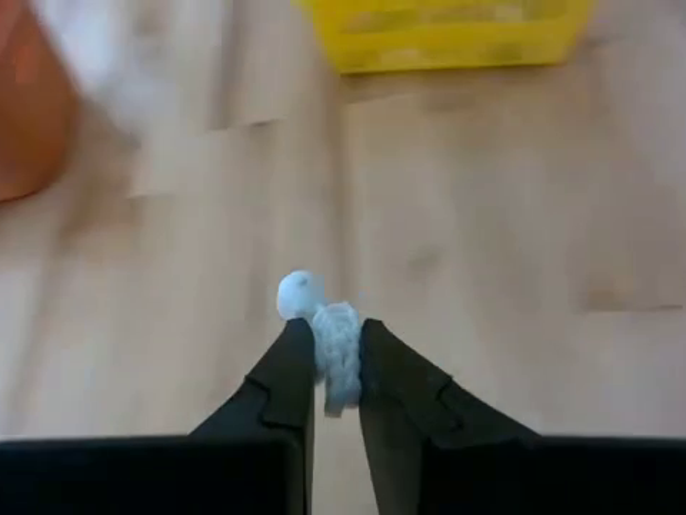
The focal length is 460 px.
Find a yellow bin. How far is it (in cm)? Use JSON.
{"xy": [383, 35], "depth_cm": 24.7}
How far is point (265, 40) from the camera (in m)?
0.324
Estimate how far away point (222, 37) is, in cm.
34.0
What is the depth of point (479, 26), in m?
0.231
